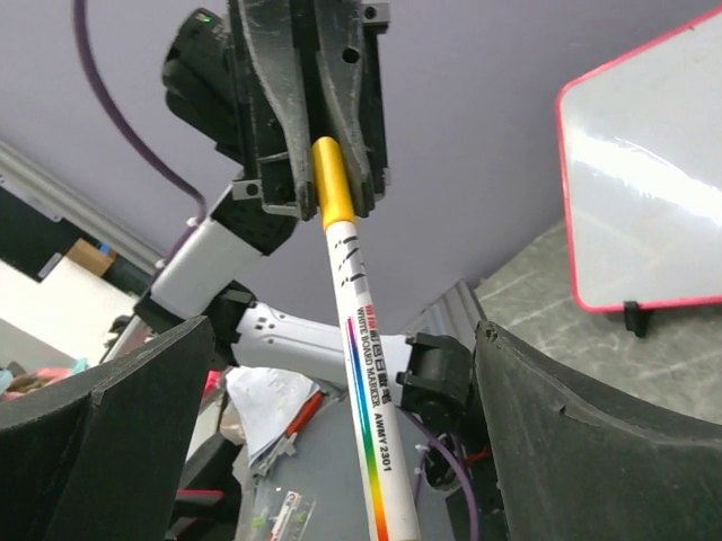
Depth to the spot at pixel 598,253, please.
a) 54.2 cm
b) 102.4 cm
c) 28.7 cm
Answer:
a
distance from camera to the spot at pixel 86,289?
a) 351.9 cm
b) 714.1 cm
Answer:
a
Between the spot at pixel 138,407 and the spot at pixel 256,312, which is further from where the shot was taken?
a) the spot at pixel 138,407
b) the spot at pixel 256,312
Answer:
b
the camera and the spot at pixel 693,118 less than 20 cm apart?
a) Yes
b) No
Answer:
b
Looking at this photo, what's the depth of the spot at pixel 297,248?
a) 38.8 cm
b) 19.1 cm
c) 9.4 cm
d) 78.7 cm
Answer:
d
the depth at the spot at pixel 54,334?
a) 945.6 cm
b) 540.6 cm
c) 1653.9 cm
d) 309.1 cm
Answer:
d
For the log: distance between the spot at pixel 598,253 and the spot at pixel 693,118?
a) 2.4 cm
b) 4.5 cm
c) 8.5 cm
d) 15.8 cm
Answer:
d
